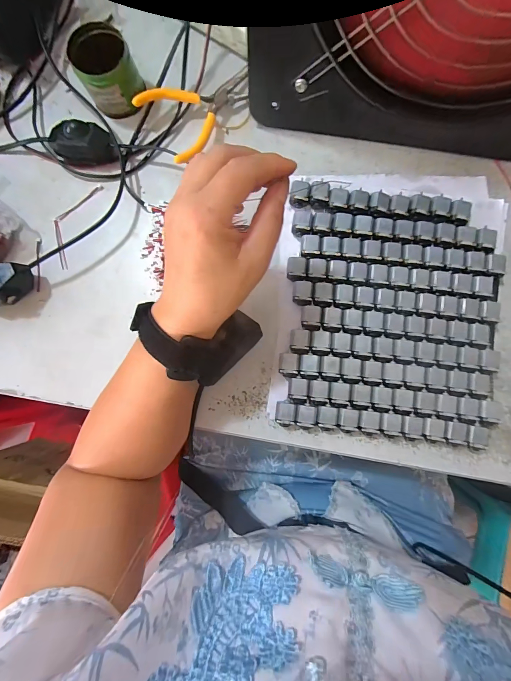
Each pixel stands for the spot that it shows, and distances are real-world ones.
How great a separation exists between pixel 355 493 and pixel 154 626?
0.307 metres

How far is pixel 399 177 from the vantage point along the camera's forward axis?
0.325 metres

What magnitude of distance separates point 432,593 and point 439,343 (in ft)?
0.650

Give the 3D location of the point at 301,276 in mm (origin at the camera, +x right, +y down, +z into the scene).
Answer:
(45, -63, 310)

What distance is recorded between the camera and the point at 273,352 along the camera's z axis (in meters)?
0.319

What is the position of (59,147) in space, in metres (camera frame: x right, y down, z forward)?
(-0.200, -0.197, 0.325)

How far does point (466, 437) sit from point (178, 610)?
270mm

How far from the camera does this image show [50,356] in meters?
0.331

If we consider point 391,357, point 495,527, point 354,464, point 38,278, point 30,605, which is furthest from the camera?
point 495,527

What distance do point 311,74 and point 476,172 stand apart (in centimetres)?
19.4

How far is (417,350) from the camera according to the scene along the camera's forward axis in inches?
11.84

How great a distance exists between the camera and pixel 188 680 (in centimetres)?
16.1

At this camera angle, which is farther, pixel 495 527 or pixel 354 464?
pixel 495 527

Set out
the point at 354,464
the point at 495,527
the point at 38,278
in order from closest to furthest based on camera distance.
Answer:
the point at 38,278
the point at 354,464
the point at 495,527

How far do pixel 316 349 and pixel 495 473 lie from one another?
0.207 m

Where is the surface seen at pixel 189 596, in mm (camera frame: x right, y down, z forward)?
(-38, 148, 183)

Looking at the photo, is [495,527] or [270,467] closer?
[270,467]

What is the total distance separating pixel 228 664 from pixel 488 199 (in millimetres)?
429

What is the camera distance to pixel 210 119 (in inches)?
12.67

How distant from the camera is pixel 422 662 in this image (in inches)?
6.70

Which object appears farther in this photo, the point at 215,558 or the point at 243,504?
the point at 243,504

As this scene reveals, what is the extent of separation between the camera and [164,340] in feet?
0.724

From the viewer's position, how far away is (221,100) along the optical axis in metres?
0.323
